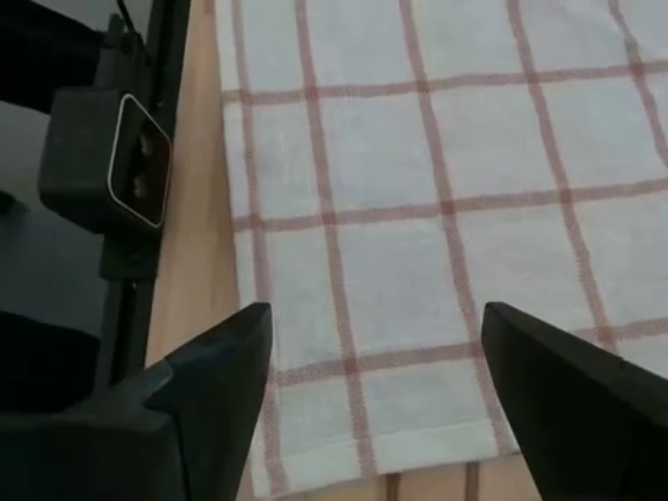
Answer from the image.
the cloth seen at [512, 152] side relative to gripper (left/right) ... right
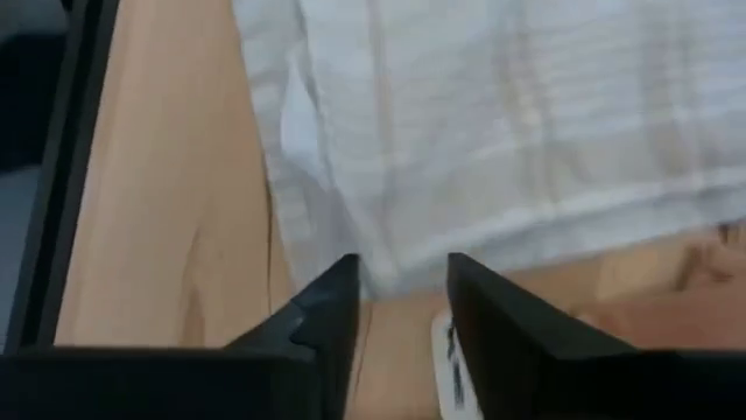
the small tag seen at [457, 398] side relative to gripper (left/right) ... right
